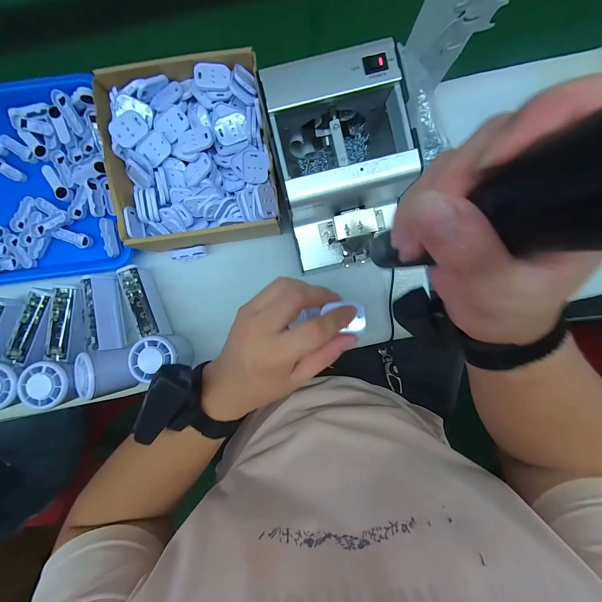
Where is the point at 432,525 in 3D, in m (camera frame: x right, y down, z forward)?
(0.100, 0.170, 0.200)

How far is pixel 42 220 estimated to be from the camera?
1.169ft

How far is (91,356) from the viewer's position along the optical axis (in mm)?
316

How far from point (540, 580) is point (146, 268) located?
0.460 m

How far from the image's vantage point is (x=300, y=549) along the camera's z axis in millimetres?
203

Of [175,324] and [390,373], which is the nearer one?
[175,324]

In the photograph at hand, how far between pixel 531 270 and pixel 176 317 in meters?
0.382

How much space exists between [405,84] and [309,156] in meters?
0.128

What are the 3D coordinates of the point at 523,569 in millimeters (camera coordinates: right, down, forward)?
(138, 167, 163)

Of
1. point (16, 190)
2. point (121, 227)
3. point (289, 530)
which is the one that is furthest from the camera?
point (16, 190)

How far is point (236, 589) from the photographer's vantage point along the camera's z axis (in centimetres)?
17.4

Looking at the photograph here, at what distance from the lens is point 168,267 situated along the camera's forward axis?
14.79 inches

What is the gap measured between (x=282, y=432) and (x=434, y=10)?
0.454 meters

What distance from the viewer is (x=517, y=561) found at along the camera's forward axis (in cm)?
16.8

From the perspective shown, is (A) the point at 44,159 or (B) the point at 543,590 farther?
(A) the point at 44,159

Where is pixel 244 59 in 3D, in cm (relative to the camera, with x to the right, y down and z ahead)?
(-6.4, -27.5, 30.0)

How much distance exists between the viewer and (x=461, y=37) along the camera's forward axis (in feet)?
0.824

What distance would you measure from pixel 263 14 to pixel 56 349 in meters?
1.170

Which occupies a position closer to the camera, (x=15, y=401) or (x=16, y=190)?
(x=15, y=401)

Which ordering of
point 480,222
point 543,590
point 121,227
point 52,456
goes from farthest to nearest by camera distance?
point 52,456
point 121,227
point 543,590
point 480,222

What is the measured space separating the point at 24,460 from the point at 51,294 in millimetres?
507

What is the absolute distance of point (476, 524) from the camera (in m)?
0.194

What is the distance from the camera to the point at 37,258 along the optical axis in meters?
0.369
